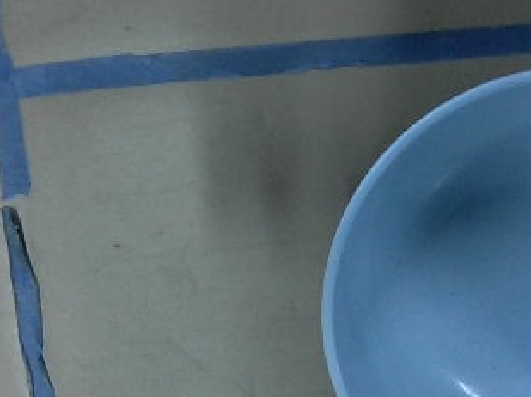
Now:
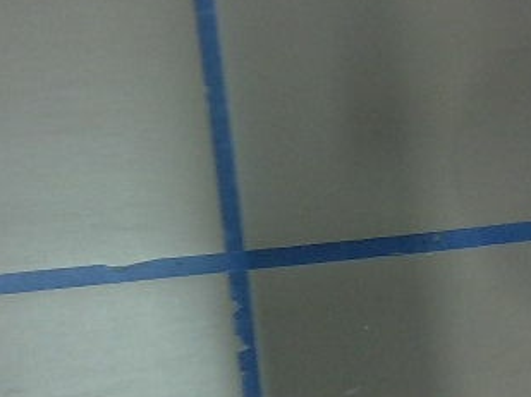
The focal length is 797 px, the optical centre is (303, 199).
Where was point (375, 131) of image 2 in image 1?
out of view
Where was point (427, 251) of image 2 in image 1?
out of view
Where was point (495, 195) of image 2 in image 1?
out of view
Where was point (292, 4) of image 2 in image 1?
out of view
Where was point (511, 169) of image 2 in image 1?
out of view
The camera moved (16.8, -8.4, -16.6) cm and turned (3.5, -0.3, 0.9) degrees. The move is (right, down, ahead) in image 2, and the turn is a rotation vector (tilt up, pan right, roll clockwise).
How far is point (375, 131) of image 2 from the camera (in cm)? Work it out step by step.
Same point in image 1: out of view, so can't triangulate
Depth ≈ 39.7 cm
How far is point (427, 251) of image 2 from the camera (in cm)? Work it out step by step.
Same point in image 1: out of view, so can't triangulate
Depth ≈ 40.7 cm
